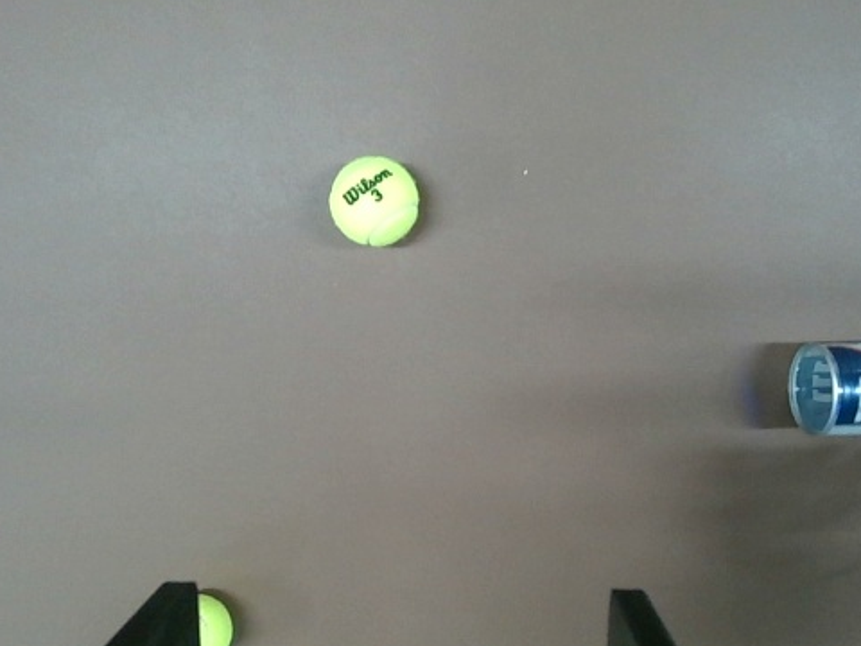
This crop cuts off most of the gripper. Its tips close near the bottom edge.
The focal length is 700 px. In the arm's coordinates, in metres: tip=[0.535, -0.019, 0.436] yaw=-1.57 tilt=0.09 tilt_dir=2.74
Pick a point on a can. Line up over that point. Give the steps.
Can: at (851, 388)
Where the gripper would land: (455, 347)
Offset right in the image ≈ 0.280 m
Offset up in the image ≈ -0.017 m
Image right, in the arm's axes = (cos(yaw), sin(yaw)) = (cos(-1.57), sin(-1.57)) = (0.001, -1.000)
Image up, in the arm's axes = (-sin(yaw), cos(yaw)) = (1.000, 0.001)
Move = offset right × image right + offset up × image up = 0.280 × (0.001, -1.000) + (-0.017) × (1.000, 0.001) = (-0.017, -0.280) m
Goal = tip + move = (0.535, -0.019) + (-0.017, -0.280) = (0.518, -0.299) m
Length of the move = √((-0.017)² + (-0.280)²) = 0.281 m
Already lined up (within 0.02 m)? 0.281 ≥ 0.02, so no
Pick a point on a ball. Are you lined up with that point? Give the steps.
Ball: at (373, 200)
Where the gripper would land: (455, 347)
Offset right in the image ≈ -0.057 m
Offset up in the image ≈ 0.122 m
Image right, in the arm's axes = (cos(yaw), sin(yaw)) = (cos(-1.57), sin(-1.57)) = (0.001, -1.000)
Image up, in the arm's axes = (-sin(yaw), cos(yaw)) = (1.000, 0.001)
Move = offset right × image right + offset up × image up = -0.057 × (0.001, -1.000) + 0.122 × (1.000, 0.001) = (0.122, 0.057) m
Goal = tip + move = (0.535, -0.019) + (0.122, 0.057) = (0.657, 0.038) m
Length of the move = √(0.122² + 0.057²) = 0.135 m
Lined up (within 0.02 m)? 0.135 ≥ 0.02, so no
